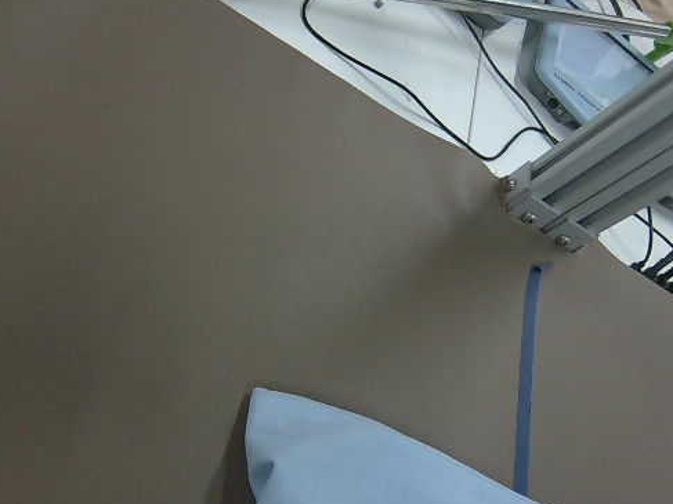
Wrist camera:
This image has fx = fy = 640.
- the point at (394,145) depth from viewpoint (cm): 41.7
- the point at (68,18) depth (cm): 32.8
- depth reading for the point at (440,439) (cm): 32.9
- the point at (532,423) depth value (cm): 36.9
